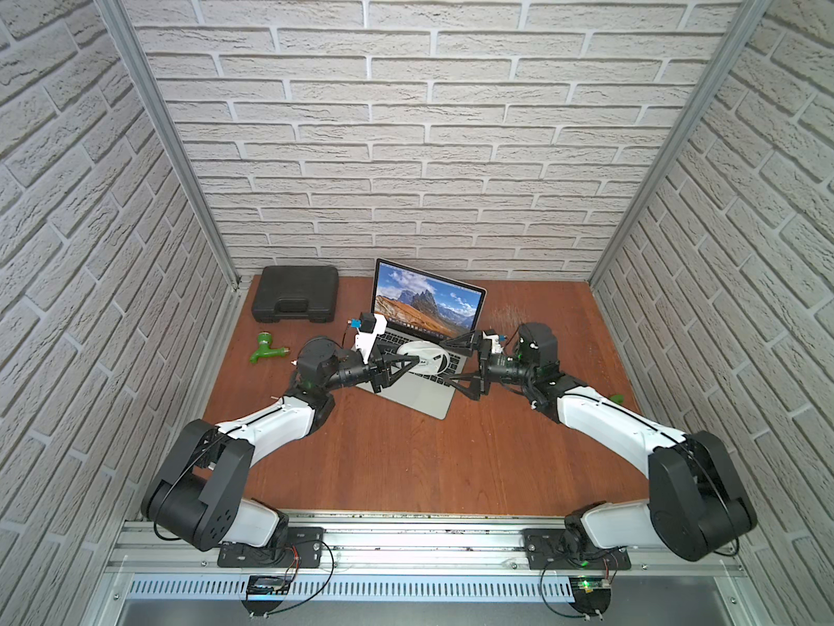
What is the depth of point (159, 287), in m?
0.875
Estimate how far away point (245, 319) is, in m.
1.131
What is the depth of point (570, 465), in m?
0.867
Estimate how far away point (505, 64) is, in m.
0.787
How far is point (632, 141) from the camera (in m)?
0.915
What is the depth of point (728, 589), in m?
0.725
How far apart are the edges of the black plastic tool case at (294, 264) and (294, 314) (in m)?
0.175
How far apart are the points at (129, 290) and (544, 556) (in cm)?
99.1
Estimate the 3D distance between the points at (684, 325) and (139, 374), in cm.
123.1
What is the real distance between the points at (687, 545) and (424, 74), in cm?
90.5
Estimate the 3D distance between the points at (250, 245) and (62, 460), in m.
0.715
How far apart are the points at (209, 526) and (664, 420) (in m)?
1.024
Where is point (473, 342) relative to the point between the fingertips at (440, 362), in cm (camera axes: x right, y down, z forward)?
5.3, -4.6, -7.5
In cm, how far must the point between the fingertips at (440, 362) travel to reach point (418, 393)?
19.5
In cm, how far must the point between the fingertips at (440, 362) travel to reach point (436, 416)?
19.7
